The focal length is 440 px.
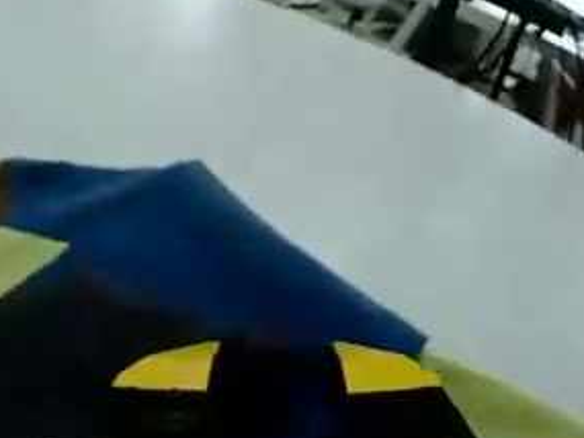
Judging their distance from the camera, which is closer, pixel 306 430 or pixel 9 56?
pixel 306 430

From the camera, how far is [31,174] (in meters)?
0.187

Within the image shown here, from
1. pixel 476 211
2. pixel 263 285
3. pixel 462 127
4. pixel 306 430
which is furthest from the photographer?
pixel 462 127

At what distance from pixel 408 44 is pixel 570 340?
1.901m

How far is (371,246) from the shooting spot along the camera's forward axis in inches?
8.57

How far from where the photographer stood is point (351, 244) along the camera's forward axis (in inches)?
8.47

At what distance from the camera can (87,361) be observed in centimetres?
12.9

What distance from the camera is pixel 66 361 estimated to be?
0.126 meters

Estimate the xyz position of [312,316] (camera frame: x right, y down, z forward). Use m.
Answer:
(0.008, 0.036, 0.159)

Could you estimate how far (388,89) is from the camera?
0.402 metres

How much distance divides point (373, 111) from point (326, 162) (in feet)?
0.347

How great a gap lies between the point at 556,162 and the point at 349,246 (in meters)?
0.290

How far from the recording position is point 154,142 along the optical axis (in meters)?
0.247

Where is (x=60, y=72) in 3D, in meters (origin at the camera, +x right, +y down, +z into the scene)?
(-0.180, -0.110, 0.290)

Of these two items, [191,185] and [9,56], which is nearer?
[191,185]

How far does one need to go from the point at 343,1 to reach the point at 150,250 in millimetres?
3044

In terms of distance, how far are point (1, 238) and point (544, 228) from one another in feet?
1.049

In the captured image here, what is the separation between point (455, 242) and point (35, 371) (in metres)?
0.214

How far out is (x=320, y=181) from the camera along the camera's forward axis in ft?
0.829

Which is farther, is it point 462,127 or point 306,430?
point 462,127

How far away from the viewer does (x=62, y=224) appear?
172mm

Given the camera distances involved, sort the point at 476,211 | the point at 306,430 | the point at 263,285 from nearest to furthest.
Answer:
the point at 306,430 → the point at 263,285 → the point at 476,211

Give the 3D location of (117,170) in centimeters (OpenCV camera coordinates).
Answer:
(-9.2, -2.4, 21.7)
